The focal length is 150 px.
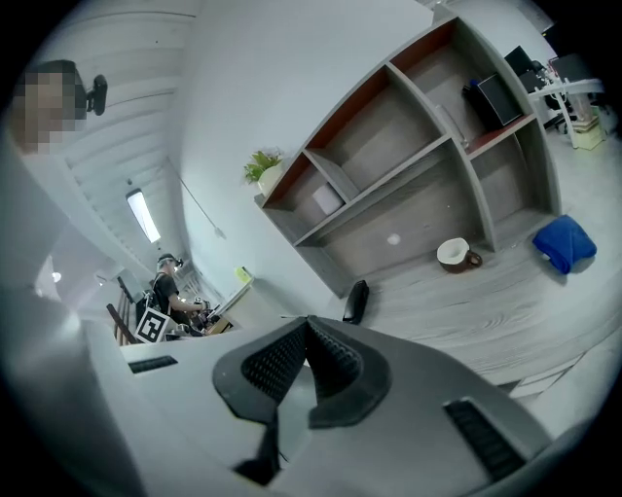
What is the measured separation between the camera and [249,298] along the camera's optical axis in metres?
1.16

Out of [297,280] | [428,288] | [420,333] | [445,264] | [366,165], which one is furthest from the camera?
[297,280]

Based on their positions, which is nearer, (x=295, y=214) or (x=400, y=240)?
(x=400, y=240)

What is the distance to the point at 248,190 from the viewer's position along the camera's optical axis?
850 mm

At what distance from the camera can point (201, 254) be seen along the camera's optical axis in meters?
2.48

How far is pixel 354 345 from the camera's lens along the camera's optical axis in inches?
2.66

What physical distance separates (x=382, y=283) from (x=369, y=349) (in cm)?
56.1

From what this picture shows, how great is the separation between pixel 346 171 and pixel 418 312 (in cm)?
50.3

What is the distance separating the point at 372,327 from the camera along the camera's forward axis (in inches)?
16.23

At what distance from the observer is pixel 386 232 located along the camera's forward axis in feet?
1.74

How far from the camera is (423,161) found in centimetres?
32.7

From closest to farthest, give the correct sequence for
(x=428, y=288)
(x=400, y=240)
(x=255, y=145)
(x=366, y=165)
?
1. (x=428, y=288)
2. (x=366, y=165)
3. (x=400, y=240)
4. (x=255, y=145)

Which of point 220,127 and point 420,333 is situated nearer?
point 420,333

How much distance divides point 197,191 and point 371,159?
163.9 centimetres

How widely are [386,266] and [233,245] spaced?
140.6cm

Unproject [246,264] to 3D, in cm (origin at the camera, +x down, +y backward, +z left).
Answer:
(16.6, -148.5, 68.0)

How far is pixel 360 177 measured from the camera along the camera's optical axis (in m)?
0.47

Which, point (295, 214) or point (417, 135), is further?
point (295, 214)

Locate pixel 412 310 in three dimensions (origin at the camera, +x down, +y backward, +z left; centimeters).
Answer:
(17.9, -35.4, -28.8)

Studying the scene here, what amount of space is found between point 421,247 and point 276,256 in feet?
3.01

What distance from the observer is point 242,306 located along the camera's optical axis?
111.2 centimetres

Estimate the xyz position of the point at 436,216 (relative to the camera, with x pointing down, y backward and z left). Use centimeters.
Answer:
(-10.8, -40.2, -42.3)

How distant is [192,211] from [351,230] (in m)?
2.06
